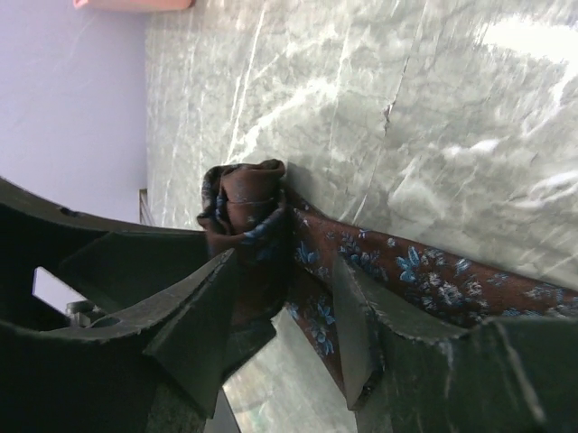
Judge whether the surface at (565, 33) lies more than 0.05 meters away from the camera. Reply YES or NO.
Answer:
YES
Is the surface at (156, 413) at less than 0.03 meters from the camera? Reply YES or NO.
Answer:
NO
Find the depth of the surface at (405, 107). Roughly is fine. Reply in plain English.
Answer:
About 0.13 meters from the camera.
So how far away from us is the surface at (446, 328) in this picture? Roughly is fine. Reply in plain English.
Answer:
It's 0.07 meters away.
